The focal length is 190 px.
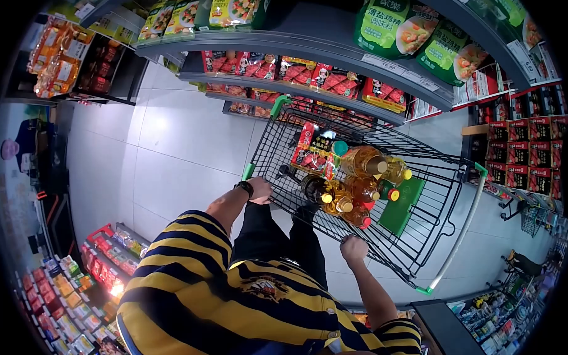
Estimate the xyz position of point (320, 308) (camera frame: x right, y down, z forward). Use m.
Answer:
(0.049, 0.174, 0.207)

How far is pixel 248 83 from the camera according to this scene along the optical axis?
68.4 centimetres

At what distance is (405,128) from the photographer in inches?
47.84

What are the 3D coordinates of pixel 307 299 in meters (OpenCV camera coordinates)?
(0.032, 0.167, 0.224)

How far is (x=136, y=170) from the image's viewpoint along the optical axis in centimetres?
144.9

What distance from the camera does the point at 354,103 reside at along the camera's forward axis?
2.114 ft

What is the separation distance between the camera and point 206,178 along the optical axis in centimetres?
142.9

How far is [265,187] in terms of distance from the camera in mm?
626

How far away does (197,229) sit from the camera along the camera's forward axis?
0.777 ft

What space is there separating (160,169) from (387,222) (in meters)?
1.73

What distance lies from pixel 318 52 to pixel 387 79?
0.18 metres

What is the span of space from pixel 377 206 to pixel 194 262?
0.85 m

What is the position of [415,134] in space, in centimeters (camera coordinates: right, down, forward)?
(104.9, -33.6, 124.5)

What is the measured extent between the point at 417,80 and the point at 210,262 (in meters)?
0.53

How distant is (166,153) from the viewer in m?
1.44

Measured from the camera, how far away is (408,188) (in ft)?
2.29

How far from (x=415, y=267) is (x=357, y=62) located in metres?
0.70
